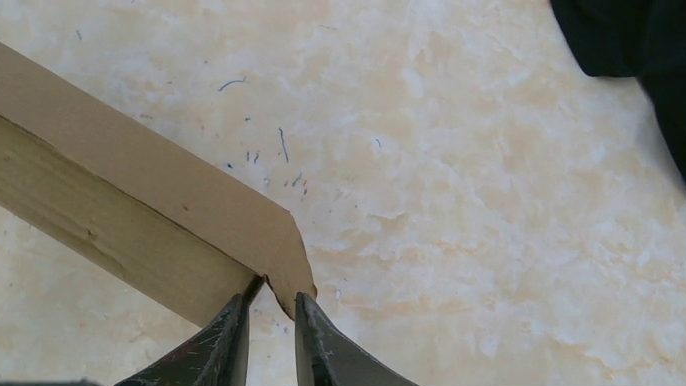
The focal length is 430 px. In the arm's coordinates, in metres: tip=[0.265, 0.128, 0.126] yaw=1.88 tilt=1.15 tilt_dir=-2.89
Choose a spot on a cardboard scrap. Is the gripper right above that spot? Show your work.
Cardboard scrap: pixel (84, 172)
Where the gripper would land: (248, 328)
Gap right in the picture ~ -0.071 m
Gap up in the picture ~ 0.050 m
Picture right, in the arm's axes = (cos(yaw), sin(yaw)) = (cos(1.88), sin(1.88)) = (-0.304, 0.953)
Picture up, in the arm's axes = (-sin(yaw), cos(yaw)) = (-0.953, -0.304)
Move = gap right * picture right + gap up * picture up = -0.071 * (-0.304, 0.953) + 0.050 * (-0.953, -0.304) = (-0.026, -0.083) m
Goal = tip + move = (0.265, 0.128) + (-0.026, -0.083) = (0.239, 0.045) m
Length of the move = sqrt((-0.026)**2 + (-0.083)**2) = 0.087 m
Lined up (within 0.02 m)? 0.087 >= 0.02, so no
